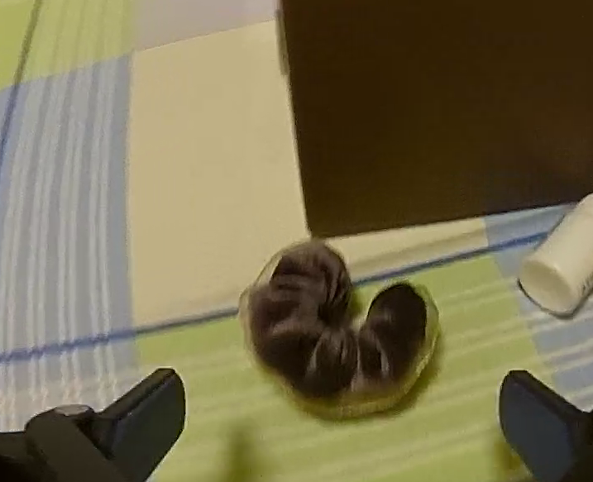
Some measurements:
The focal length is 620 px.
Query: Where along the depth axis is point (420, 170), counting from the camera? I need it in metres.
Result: Approximately 0.220 metres.
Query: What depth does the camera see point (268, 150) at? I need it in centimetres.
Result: Approximately 28.0 centimetres.
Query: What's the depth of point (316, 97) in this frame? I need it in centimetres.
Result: Approximately 18.5 centimetres.
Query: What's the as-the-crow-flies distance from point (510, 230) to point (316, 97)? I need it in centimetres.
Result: Approximately 11.0 centimetres.
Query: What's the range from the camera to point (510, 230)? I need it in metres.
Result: Approximately 0.245 metres.
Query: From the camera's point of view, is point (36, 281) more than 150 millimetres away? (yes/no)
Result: Yes.
